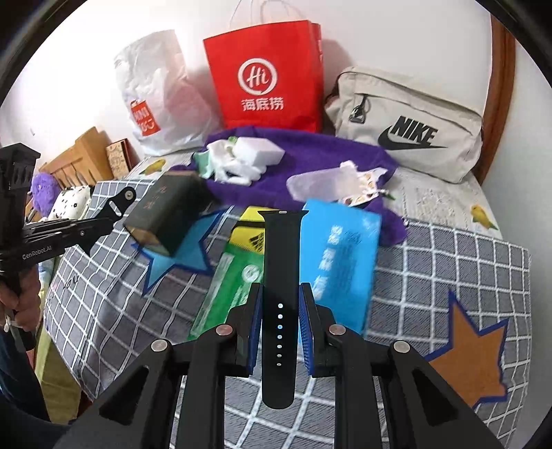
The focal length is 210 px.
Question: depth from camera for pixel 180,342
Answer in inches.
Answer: 7.8 in.

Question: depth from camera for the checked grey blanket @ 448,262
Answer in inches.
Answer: 8.5 in.

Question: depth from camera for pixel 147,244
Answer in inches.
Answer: 10.7 in.

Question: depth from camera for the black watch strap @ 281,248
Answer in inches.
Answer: 4.8 in.

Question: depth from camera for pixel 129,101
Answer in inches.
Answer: 13.2 in.

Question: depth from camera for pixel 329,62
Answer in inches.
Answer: 14.8 in.

